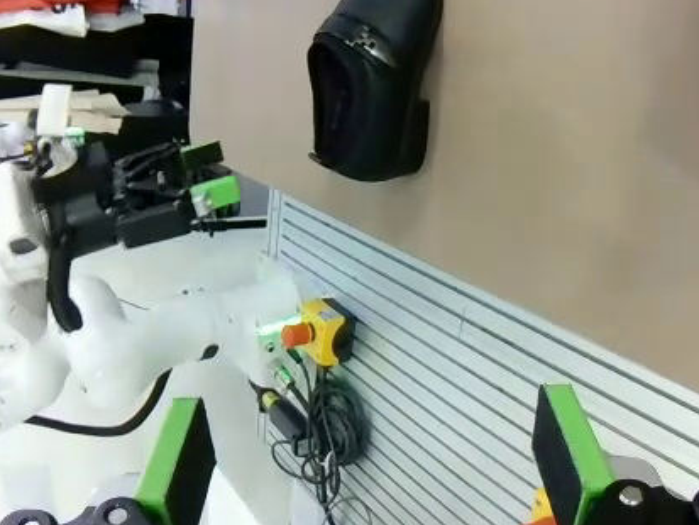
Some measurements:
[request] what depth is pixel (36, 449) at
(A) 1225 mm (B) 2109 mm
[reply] (A)
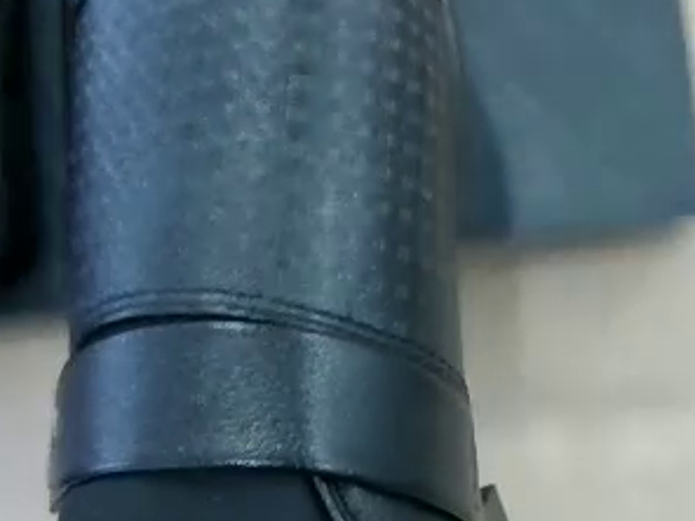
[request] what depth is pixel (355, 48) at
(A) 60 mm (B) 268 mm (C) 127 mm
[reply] (C)
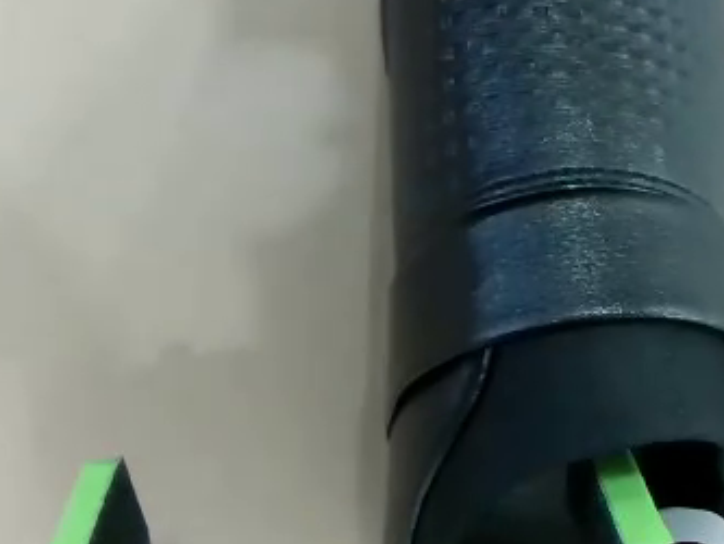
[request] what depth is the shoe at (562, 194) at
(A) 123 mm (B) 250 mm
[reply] (A)
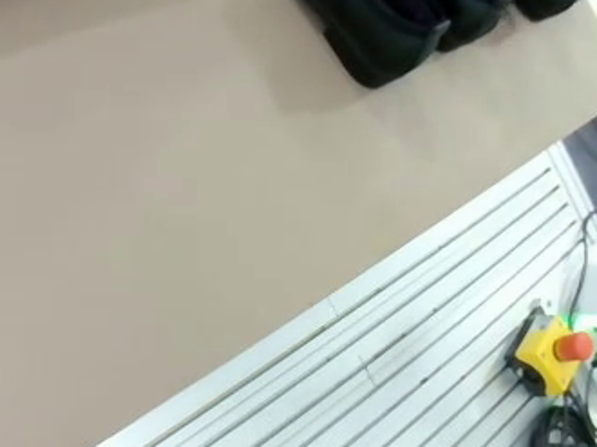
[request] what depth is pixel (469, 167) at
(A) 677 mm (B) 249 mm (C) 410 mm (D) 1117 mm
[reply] (A)
